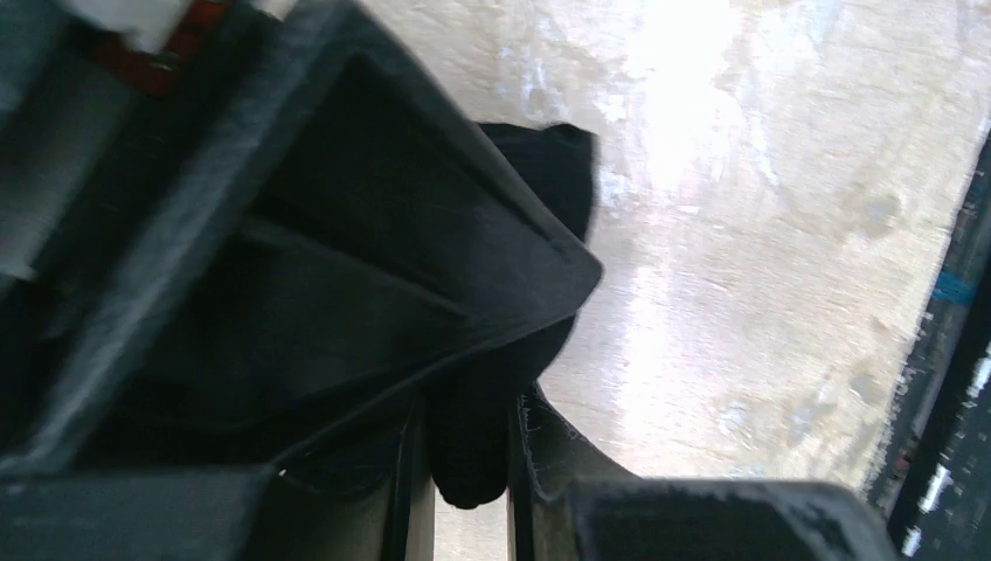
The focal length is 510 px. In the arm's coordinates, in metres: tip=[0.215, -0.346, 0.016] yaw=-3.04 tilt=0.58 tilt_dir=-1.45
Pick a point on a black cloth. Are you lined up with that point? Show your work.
Black cloth: at (472, 396)
Going straight down, the gripper lands at: (477, 366)
Offset right in the picture ≈ 0.002 m
Offset up in the picture ≈ 0.009 m, ignoring height (the point only appears below the landing spot because of the viewpoint)
Picture right, in the arm's axes = (cos(yaw), sin(yaw)) = (cos(-3.04), sin(-3.04)) = (-0.995, -0.101)
Picture up, in the arm's axes = (-sin(yaw), cos(yaw)) = (0.101, -0.995)
Move = offset right × picture right + offset up × picture up = 0.002 × (-0.995, -0.101) + 0.009 × (0.101, -0.995) = (-0.001, -0.009) m
Goal = tip + move = (0.215, -0.346) + (-0.001, -0.009) = (0.214, -0.355) m
Distance to move = √((-0.001)² + (-0.009)²) = 0.009 m
Lined up (within 0.02 m)? 0.009 < 0.02, so yes
